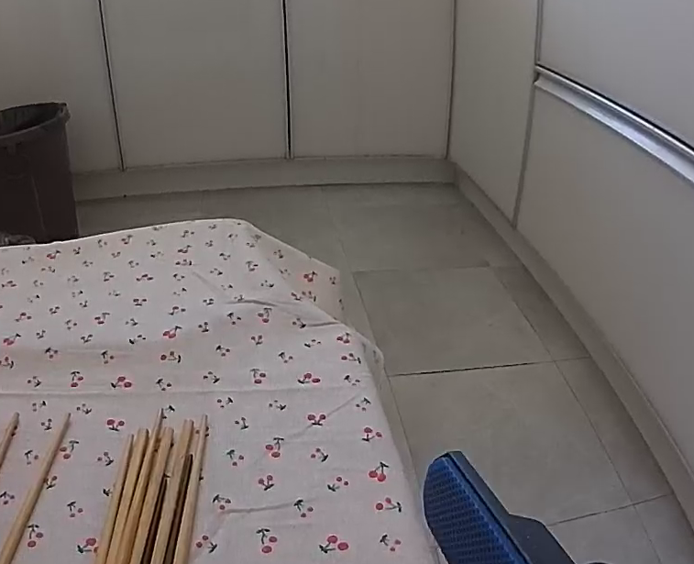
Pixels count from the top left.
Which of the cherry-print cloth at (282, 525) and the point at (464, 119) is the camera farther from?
The point at (464, 119)

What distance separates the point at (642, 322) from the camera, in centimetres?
About 72.3 centimetres

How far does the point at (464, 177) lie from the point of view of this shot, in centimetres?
About 138.5 centimetres

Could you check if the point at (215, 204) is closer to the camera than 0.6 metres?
No

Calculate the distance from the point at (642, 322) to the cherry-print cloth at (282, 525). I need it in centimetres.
About 61.4 centimetres

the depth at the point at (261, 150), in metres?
About 1.314 metres

